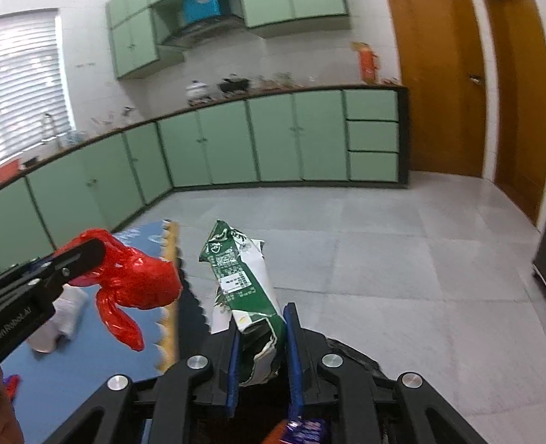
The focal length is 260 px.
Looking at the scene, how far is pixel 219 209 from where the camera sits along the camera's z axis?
1.94m

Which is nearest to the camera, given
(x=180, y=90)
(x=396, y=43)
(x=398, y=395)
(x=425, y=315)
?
(x=398, y=395)

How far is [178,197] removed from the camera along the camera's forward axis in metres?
2.39

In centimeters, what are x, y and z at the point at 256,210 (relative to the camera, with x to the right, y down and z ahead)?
(-11.4, -7.8, 182.7)

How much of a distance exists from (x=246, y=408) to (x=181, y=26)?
322.6cm

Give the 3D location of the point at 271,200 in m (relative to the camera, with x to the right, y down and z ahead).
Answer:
(-0.011, -0.163, 1.966)

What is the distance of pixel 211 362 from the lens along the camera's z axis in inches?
3.04

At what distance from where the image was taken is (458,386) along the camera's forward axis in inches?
20.91

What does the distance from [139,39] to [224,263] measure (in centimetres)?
289.0

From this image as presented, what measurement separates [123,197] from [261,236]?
1.26 m

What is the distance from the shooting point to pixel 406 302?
895mm

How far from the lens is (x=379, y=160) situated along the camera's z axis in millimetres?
1817

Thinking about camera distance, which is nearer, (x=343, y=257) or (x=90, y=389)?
(x=90, y=389)

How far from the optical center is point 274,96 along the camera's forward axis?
183.1 centimetres

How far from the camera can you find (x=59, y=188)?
1323 millimetres

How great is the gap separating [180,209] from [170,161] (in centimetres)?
62.2

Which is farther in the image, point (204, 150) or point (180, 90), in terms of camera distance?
point (180, 90)

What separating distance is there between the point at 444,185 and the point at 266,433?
7.187 feet

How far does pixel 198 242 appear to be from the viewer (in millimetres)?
1541

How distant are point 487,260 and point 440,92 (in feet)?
5.45

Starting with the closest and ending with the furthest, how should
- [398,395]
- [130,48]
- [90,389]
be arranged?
[398,395], [90,389], [130,48]

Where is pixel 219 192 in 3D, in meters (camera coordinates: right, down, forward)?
(-0.474, -0.262, 2.297)

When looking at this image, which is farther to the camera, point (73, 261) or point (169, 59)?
point (169, 59)
